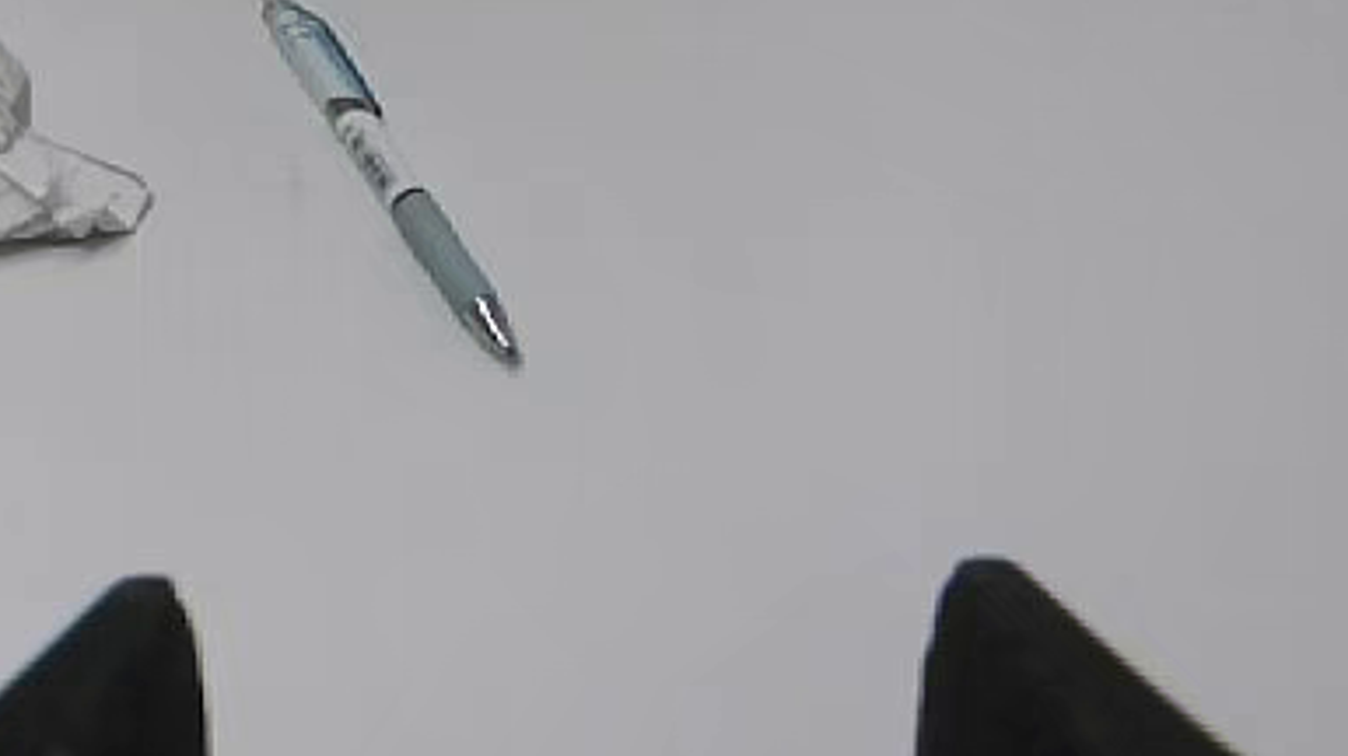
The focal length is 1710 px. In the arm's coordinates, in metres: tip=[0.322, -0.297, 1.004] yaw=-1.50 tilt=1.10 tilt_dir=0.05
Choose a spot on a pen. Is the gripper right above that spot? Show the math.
Pen: at (309, 40)
Going straight down, the gripper lands: below the picture
Offset right in the picture ≈ -0.058 m
Offset up in the picture ≈ 0.308 m
Picture right, in the arm's axes = (cos(yaw), sin(yaw)) = (cos(-1.50), sin(-1.50)) = (0.071, -0.997)
Picture up, in the arm's axes = (-sin(yaw), cos(yaw)) = (0.997, 0.071)
Move = offset right * picture right + offset up * picture up = -0.058 * (0.071, -0.997) + 0.308 * (0.997, 0.071) = (0.303, 0.080) m
New position = tip + move = (0.322, -0.297) + (0.303, 0.080) = (0.625, -0.217) m
Distance to move = sqrt(0.303^2 + 0.080^2) = 0.313 m
Lined up (within 0.02 m)? 0.313 >= 0.02, so no
